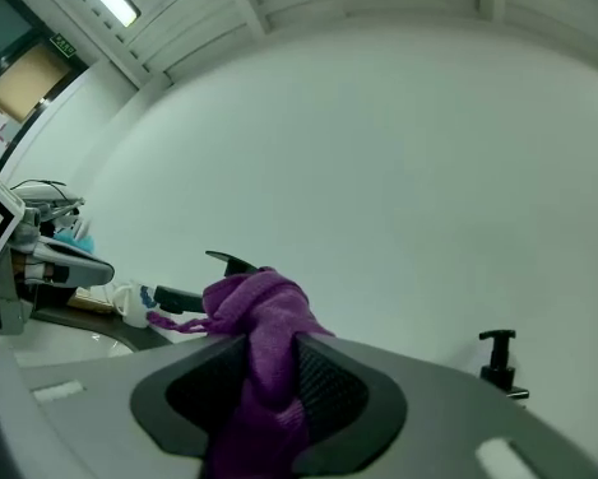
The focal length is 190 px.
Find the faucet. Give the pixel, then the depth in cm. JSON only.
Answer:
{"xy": [233, 265], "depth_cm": 25.2}

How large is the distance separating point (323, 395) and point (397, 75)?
73.8cm

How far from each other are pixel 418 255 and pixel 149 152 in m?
1.182

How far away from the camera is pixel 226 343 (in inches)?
3.23

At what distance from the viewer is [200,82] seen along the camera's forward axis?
3.466 feet

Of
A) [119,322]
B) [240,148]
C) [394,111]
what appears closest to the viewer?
[119,322]

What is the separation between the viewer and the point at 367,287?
27.0cm

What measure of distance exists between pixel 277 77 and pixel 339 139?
22.04 inches

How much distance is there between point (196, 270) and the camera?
371 millimetres

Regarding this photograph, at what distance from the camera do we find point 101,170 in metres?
1.155

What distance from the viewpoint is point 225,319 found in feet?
0.326

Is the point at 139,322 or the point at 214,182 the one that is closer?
the point at 139,322

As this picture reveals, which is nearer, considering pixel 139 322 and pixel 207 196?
pixel 139 322

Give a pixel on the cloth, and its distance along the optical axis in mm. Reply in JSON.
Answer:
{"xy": [262, 319], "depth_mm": 101}

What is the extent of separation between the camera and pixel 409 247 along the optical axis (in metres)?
0.273

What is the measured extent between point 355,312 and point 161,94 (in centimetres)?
267.2

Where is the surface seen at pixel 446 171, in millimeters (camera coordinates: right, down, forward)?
(269, -119, 299)

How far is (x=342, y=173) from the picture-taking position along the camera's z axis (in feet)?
1.188

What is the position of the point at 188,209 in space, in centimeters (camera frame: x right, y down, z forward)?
(-29.9, -8.2, 46.6)
